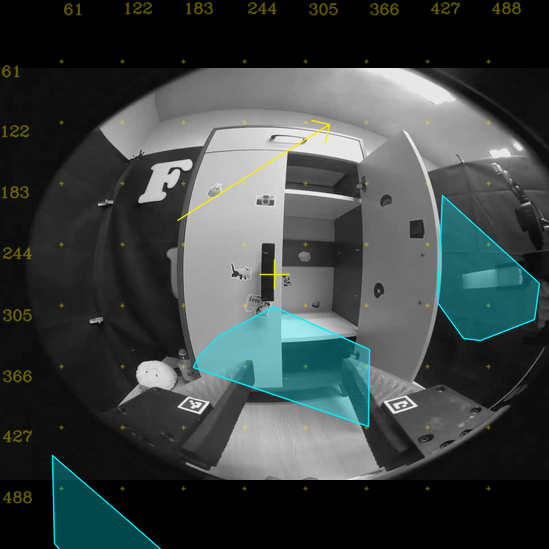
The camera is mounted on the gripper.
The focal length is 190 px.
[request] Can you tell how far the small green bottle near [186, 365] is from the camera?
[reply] Around 54.3 cm
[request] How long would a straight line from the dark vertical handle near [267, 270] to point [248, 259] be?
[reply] Around 6.4 cm
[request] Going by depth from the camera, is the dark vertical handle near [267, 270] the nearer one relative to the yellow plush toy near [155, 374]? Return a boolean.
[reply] True
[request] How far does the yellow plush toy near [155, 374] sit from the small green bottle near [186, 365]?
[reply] Around 14.5 cm
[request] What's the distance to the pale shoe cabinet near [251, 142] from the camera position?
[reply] Around 41.1 cm
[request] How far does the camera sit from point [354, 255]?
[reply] Around 54.6 cm
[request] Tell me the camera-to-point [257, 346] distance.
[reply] Around 45.2 cm
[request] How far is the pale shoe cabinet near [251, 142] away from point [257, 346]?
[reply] Around 66.3 cm
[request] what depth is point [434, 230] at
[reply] Around 20.7 cm
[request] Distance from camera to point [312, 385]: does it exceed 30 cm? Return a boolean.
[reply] True
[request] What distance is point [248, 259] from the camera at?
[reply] Around 43.1 cm
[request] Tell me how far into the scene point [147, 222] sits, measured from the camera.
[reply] Around 71.1 cm
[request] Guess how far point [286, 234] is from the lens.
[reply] Around 72.7 cm
